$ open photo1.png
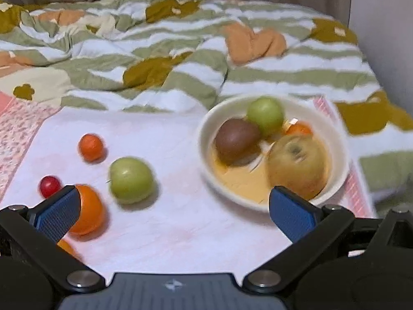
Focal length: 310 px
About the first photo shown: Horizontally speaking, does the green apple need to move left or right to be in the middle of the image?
Right
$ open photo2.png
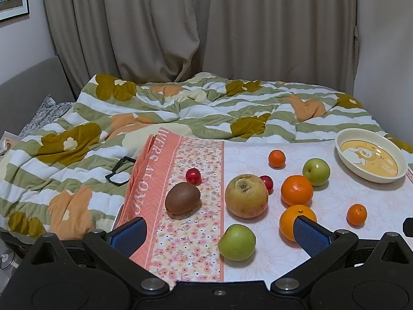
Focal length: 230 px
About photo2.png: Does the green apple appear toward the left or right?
Right
